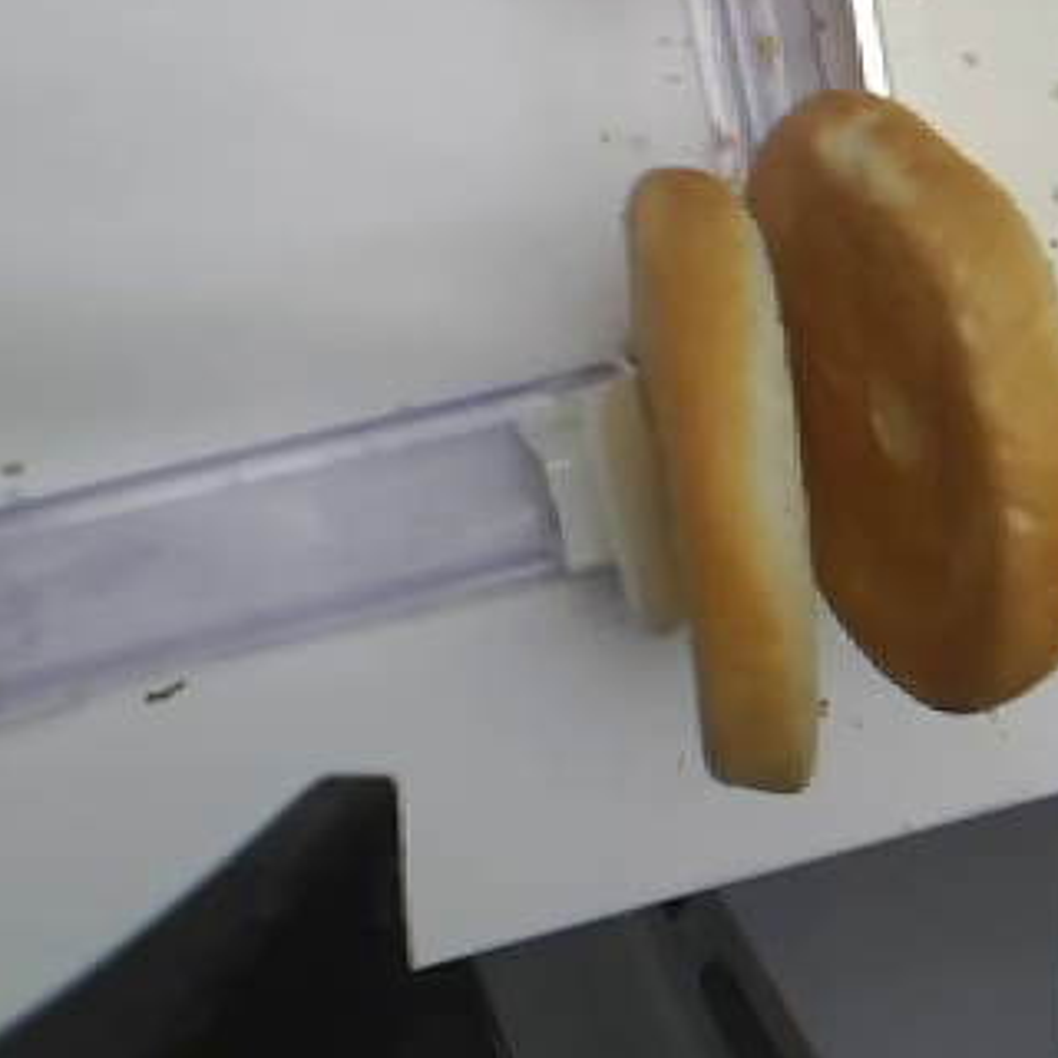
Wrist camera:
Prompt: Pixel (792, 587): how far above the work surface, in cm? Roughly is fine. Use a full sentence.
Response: Pixel (792, 587) is 10cm above the work surface.

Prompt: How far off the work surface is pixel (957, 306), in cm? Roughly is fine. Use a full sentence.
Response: Pixel (957, 306) is 9cm above the work surface.

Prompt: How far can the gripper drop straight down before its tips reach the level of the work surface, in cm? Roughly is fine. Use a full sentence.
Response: To bring its tips level with the work surface, the hand must descend 18cm.

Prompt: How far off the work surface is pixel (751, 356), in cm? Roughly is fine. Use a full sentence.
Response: Pixel (751, 356) is 9cm above the work surface.

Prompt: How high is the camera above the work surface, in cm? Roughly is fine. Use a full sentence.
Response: The lens's height over the work surface is 29cm.

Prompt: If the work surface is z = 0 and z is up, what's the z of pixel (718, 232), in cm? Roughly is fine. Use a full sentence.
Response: Measured up from the work surface, pixel (718, 232) is at 8cm.

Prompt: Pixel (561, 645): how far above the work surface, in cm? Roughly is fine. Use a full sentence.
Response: Pixel (561, 645) is 0cm above the work surface.

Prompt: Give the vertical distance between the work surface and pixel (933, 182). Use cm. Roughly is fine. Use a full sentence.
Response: Pixel (933, 182) is 8cm above the work surface.

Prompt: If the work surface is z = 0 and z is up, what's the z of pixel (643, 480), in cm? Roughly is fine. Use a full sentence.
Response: Relative to the work surface, the height of pixel (643, 480) is 5cm.

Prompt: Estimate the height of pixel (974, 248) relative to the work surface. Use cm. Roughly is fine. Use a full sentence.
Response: Relative to the work surface, the height of pixel (974, 248) is 9cm.

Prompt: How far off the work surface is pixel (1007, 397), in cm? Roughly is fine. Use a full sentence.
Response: Measured up from the work surface, pixel (1007, 397) is at 10cm.

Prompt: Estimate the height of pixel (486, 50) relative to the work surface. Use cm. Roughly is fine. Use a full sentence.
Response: Pixel (486, 50) is 0cm above the work surface.

